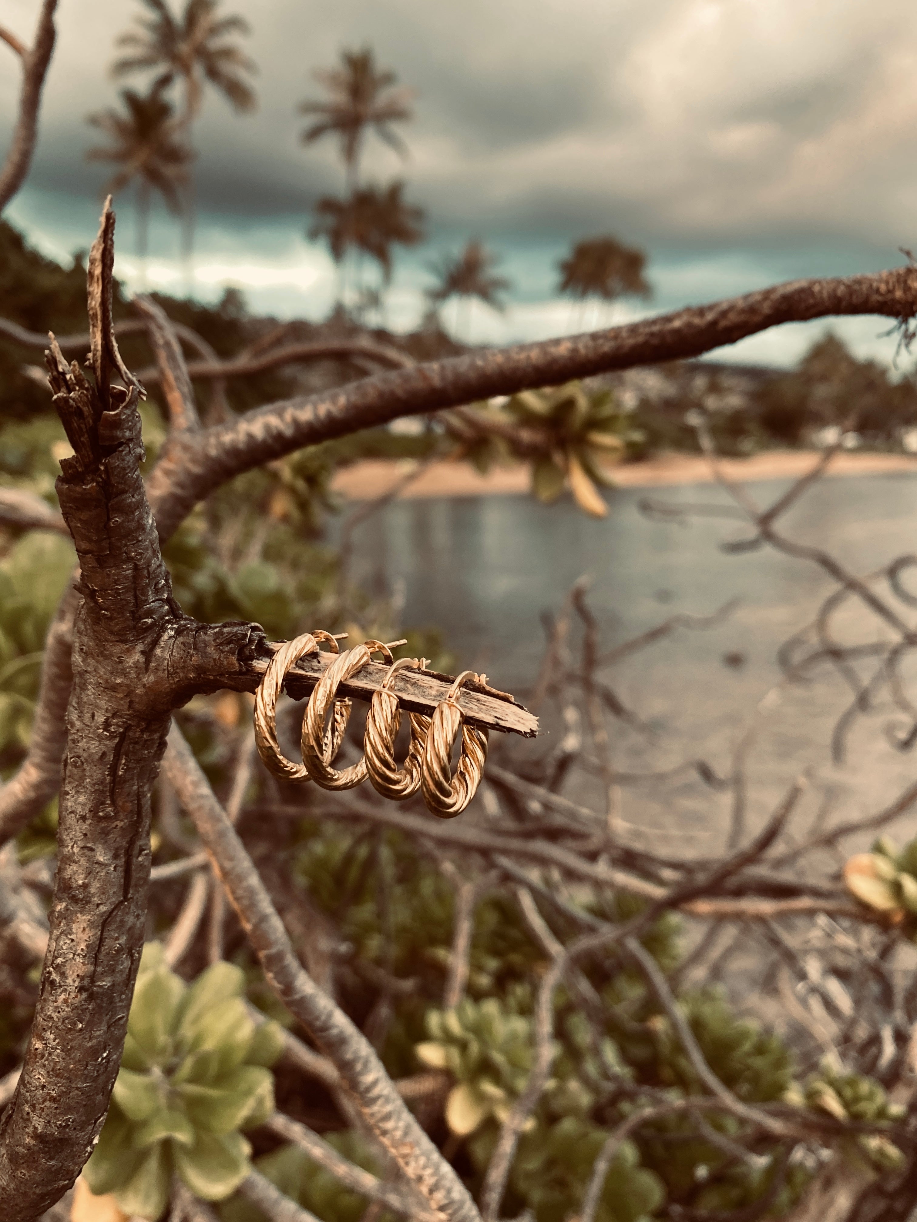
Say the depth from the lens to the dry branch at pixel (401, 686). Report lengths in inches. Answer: 5.7 inches
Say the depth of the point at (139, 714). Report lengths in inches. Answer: 6.6 inches
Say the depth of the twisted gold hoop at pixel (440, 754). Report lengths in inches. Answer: 5.5 inches
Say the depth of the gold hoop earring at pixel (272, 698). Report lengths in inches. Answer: 5.7 inches
